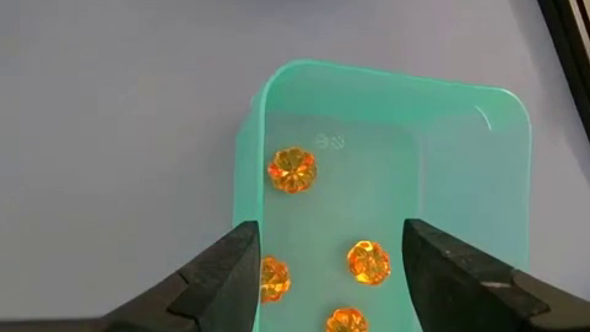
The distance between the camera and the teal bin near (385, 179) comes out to 22.1 cm.
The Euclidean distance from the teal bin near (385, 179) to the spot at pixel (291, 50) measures 8.6 cm.
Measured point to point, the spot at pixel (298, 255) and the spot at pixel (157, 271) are 6.8 cm apart.
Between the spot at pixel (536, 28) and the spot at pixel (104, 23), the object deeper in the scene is the spot at pixel (536, 28).
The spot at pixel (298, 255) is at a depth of 20.1 cm.
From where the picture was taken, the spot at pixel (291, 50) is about 20.7 cm away.
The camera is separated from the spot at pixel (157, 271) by 17.8 cm.
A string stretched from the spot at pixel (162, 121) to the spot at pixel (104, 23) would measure 4.9 cm.
